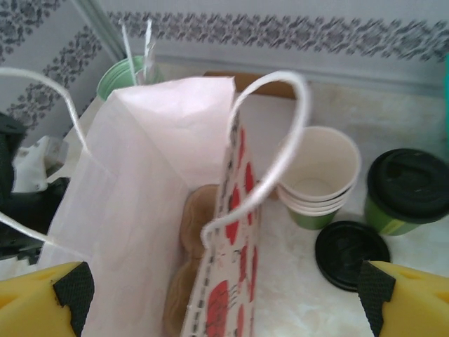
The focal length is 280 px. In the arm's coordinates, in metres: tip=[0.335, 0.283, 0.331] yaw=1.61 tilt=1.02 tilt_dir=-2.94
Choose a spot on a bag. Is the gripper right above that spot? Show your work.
Bag: pixel (161, 182)
Spot straight below the gripper: (287, 321)
Gap right in the image ≈ -0.129 m
Gap up in the image ≈ 0.150 m
Image right, in the arm's axes = (cos(yaw), sin(yaw)) = (cos(1.61), sin(1.61)) = (-0.039, 0.999)
Image up, in the arm's axes = (-sin(yaw), cos(yaw)) = (-0.999, -0.039)
Move = gap right × image right + gap up × image up = -0.129 × (-0.039, 0.999) + 0.150 × (-0.999, -0.039) = (-0.145, -0.135) m
Target = tip + move = (0.335, 0.283) + (-0.145, -0.135) = (0.190, 0.148) m
Distance to move = √((-0.145)² + (-0.135)²) = 0.198 m
Lined up (within 0.02 m)? 0.198 ≥ 0.02, so no
